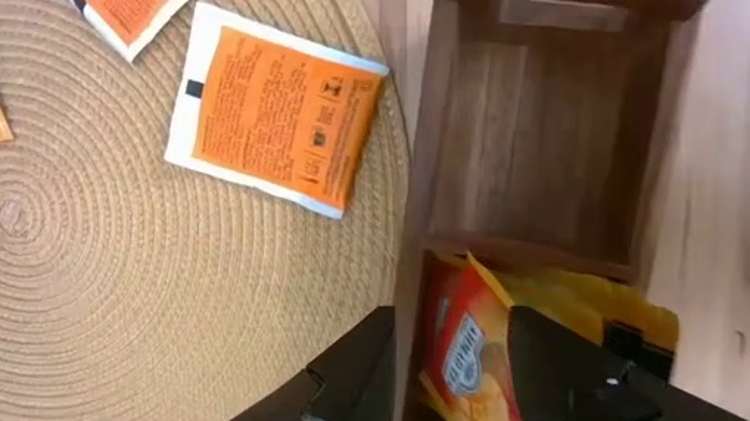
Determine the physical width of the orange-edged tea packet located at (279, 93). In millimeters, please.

82

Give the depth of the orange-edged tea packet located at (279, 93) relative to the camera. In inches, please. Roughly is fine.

8

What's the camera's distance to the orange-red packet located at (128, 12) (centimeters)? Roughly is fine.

20

